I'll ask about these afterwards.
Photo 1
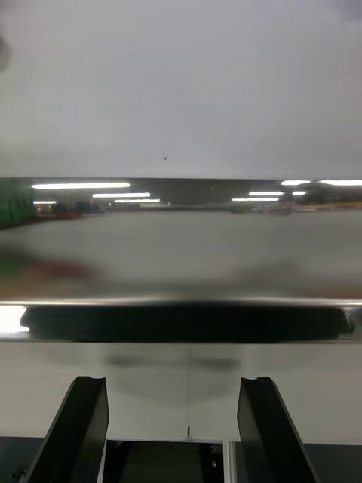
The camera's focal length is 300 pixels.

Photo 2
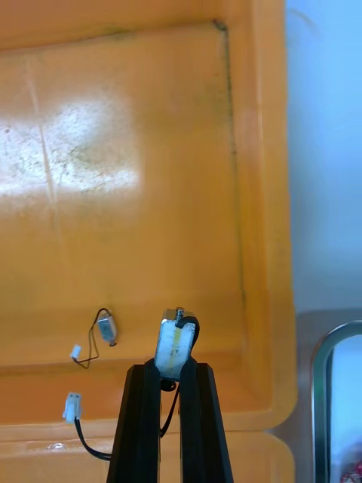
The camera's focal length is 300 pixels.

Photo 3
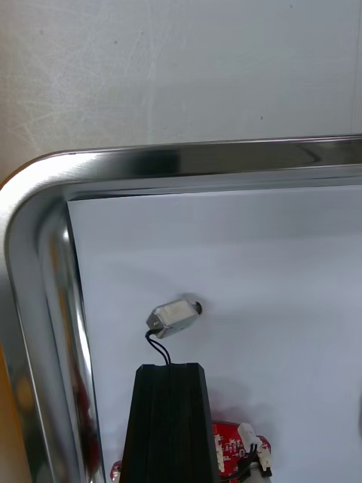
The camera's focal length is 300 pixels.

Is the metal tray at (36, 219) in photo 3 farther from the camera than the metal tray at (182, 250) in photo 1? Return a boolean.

True

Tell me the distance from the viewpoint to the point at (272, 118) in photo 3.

137 millimetres

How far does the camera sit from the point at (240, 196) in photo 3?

143 millimetres

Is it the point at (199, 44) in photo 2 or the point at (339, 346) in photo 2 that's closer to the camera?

The point at (199, 44) in photo 2

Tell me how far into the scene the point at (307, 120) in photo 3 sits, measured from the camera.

139 millimetres

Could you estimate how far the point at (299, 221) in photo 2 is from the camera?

241 millimetres

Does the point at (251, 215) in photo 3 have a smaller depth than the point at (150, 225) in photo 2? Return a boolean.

True

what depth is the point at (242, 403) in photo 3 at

170 millimetres

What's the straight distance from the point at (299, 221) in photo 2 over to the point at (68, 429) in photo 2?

238 millimetres

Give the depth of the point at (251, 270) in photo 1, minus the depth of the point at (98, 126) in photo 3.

-68 millimetres

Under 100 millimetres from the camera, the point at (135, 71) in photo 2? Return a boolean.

False

